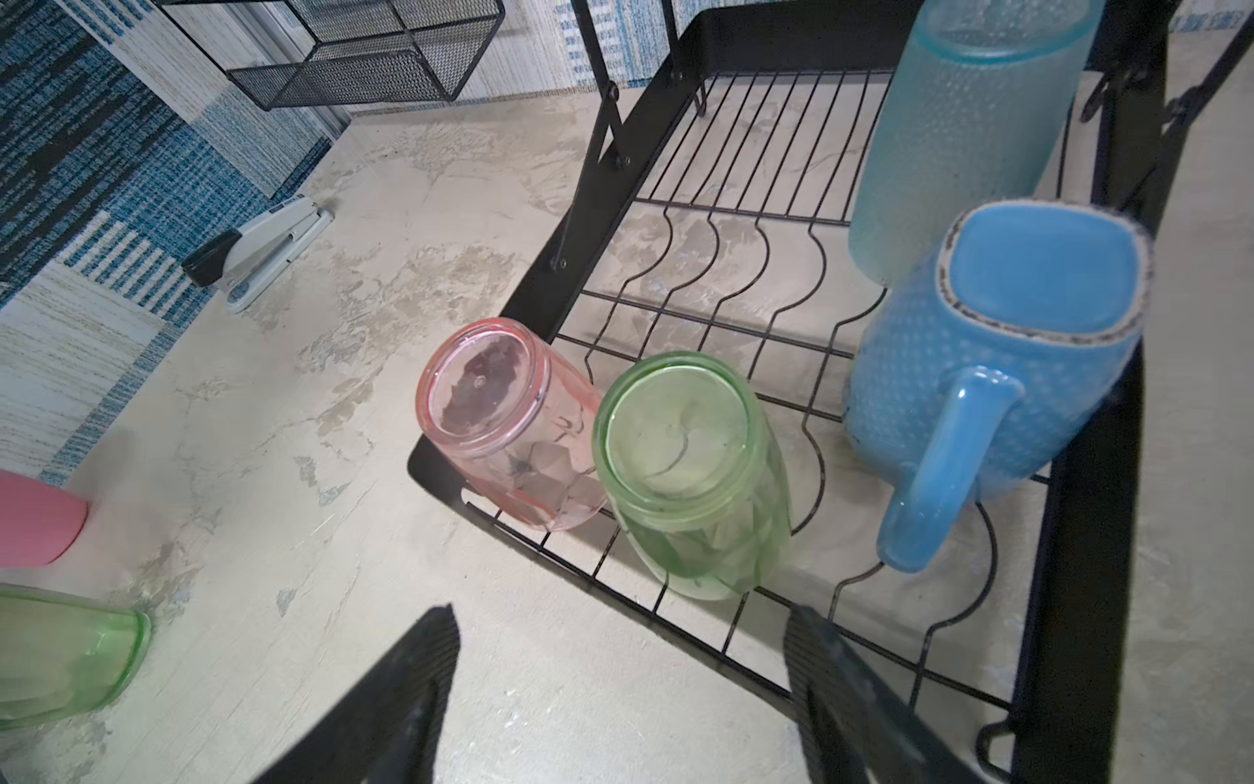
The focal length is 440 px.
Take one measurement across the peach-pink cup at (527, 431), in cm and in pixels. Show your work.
Actual span ≈ 11.5 cm
Edges: (445, 341), (599, 511)
Span in the image = √((599 − 445)² + (511 − 341)²) = 229 px
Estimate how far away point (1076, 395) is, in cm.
13.0
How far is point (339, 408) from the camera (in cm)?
38.7
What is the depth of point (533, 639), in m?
0.254
